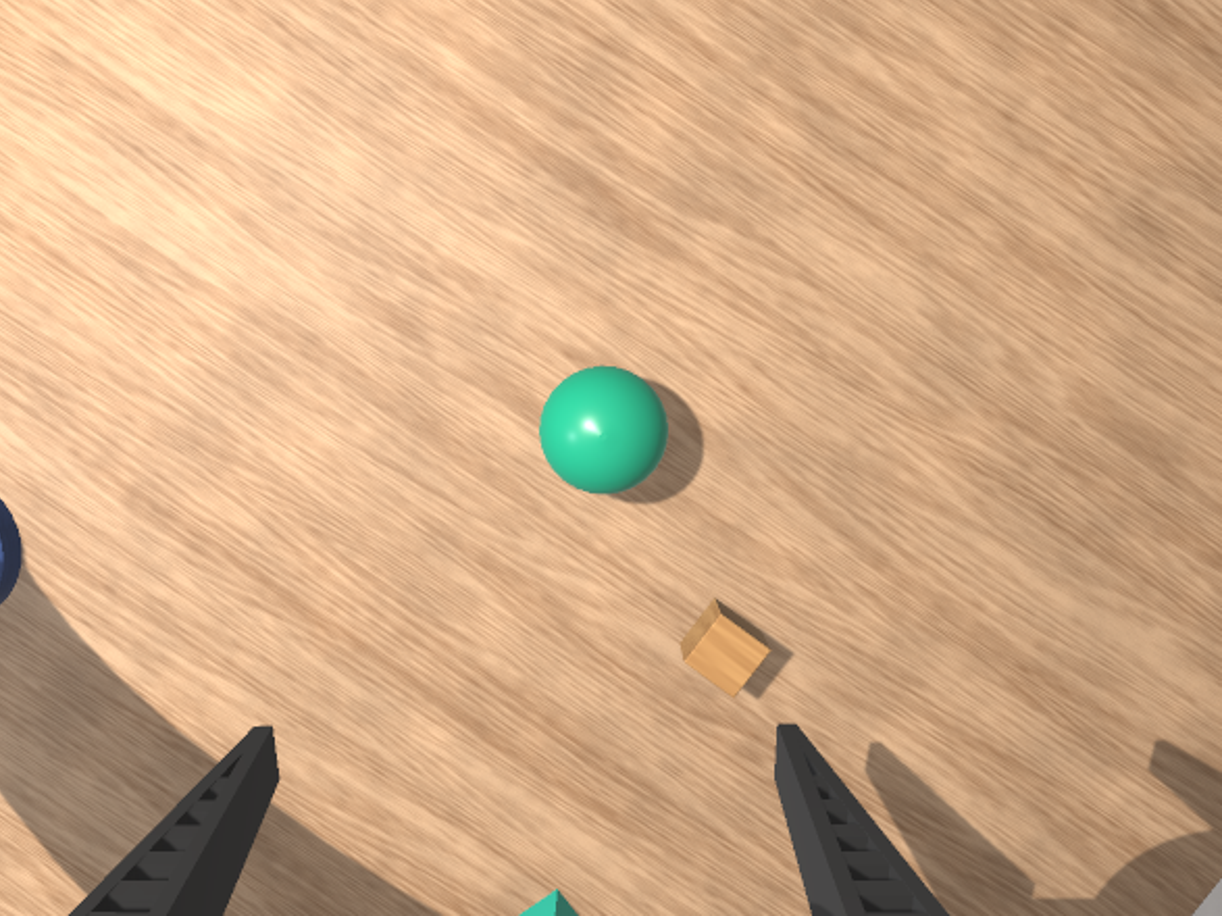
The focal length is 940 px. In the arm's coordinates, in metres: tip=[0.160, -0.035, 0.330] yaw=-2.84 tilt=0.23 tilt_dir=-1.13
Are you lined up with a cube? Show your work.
Cube: at (725, 648)
Going straight down, the gripper lands at: (580, 483)
Offset right in the picture ≈ 0.076 m
Offset up in the picture ≈ -0.083 m
Picture right, in the arm's axes = (cos(yaw), sin(yaw)) = (cos(-2.84), sin(-2.84)) = (-0.955, -0.297)
Picture up, in the arm's axes = (-sin(yaw), cos(yaw)) = (0.297, -0.955)
Move = offset right · picture right + offset up · picture up = 0.076 · (-0.955, -0.297) + (-0.083) · (0.297, -0.955) = (-0.097, 0.057) m
New position = tip + move = (0.160, -0.035) + (-0.097, 0.057) = (0.063, 0.022) m
Distance to move = √((-0.097)² + 0.057²) = 0.113 m
Lined up (within 0.02 m)? 0.113 ≥ 0.02, so no
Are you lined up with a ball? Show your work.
Ball: at (604, 429)
Going straight down, the gripper lands at: (580, 483)
Offset right in the picture ≈ 0.014 m
Offset up in the picture ≈ 0.036 m
Picture right, in the arm's axes = (cos(yaw), sin(yaw)) = (cos(-2.84), sin(-2.84)) = (-0.955, -0.297)
Picture up, in the arm's axes = (-sin(yaw), cos(yaw)) = (0.297, -0.955)
Move = offset right · picture right + offset up · picture up = 0.014 · (-0.955, -0.297) + 0.036 · (0.297, -0.955) = (-0.003, -0.039) m
New position = tip + move = (0.160, -0.035) + (-0.003, -0.039) = (0.157, -0.074) m
Distance to move = √((-0.003)² + (-0.039)²) = 0.039 m
Lined up (within 0.02 m)? 0.039 ≥ 0.02, so no
